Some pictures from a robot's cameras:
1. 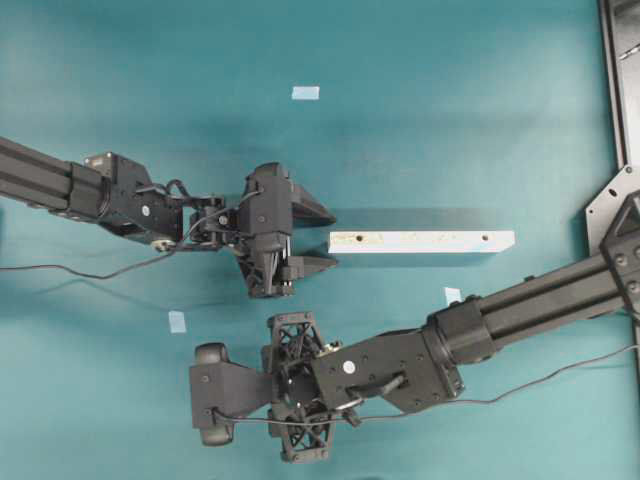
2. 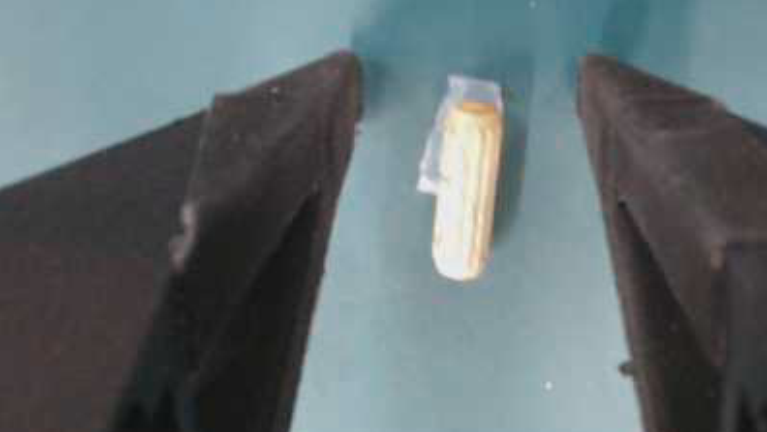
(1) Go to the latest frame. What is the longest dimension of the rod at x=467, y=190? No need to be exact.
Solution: Around 3 cm
